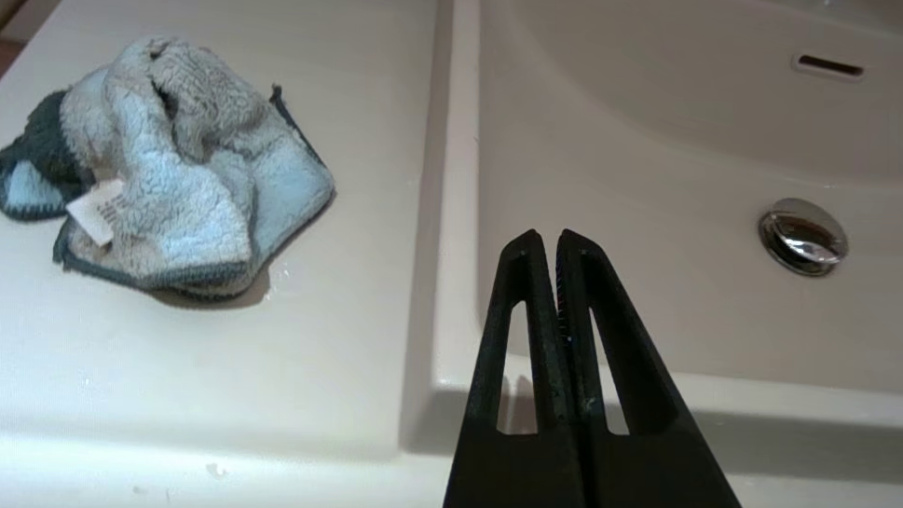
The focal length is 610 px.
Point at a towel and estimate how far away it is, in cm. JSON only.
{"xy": [162, 124], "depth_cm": 24.0}
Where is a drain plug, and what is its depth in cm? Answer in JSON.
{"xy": [804, 239], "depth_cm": 45.7}
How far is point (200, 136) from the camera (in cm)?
25.8
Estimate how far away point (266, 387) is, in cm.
25.2
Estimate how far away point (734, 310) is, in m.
0.403
